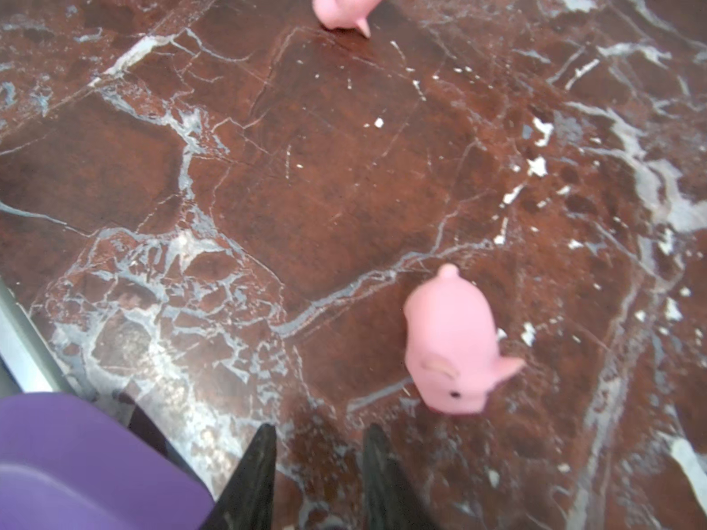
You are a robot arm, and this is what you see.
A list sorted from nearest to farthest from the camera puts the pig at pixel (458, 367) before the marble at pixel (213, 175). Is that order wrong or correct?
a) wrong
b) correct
b
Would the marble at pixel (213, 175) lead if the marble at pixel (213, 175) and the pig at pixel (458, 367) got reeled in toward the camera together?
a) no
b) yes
a
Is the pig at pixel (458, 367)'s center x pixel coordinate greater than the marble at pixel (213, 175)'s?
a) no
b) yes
b
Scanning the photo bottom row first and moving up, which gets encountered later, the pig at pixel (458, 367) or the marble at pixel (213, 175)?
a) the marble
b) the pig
a
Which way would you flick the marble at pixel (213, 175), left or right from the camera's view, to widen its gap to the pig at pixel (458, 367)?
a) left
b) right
a
